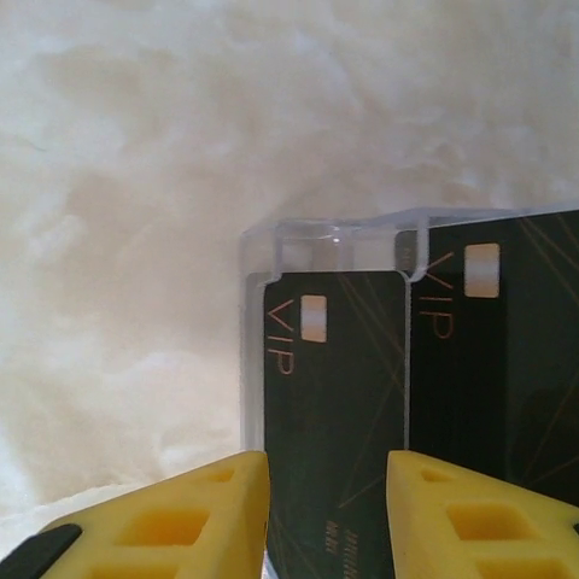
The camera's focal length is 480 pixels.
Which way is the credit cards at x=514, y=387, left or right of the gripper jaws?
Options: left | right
right
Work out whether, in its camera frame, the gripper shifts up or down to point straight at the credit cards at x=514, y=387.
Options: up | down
up
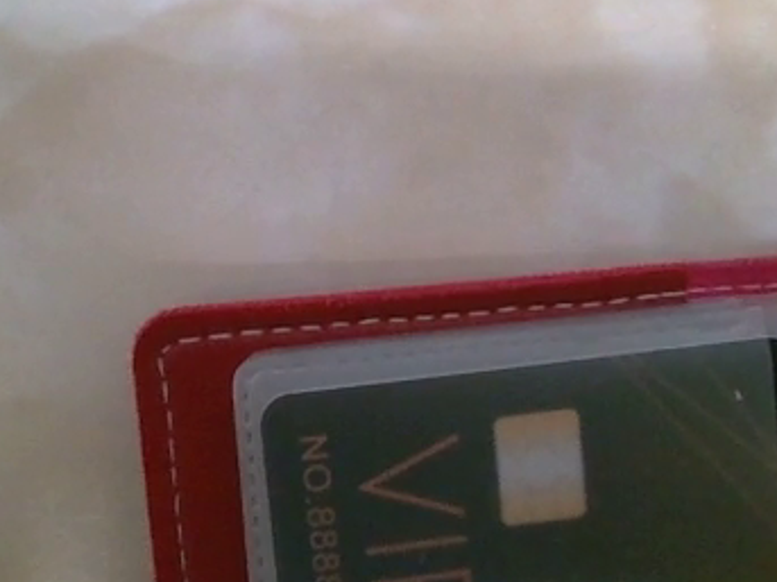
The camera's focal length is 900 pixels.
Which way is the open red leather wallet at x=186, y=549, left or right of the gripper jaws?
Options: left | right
left
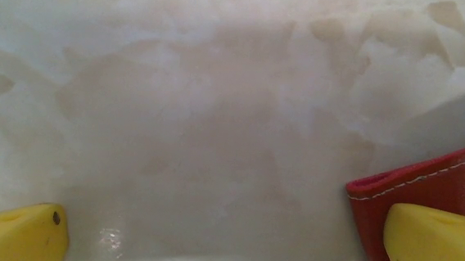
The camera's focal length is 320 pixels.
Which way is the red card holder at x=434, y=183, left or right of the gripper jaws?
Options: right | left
right
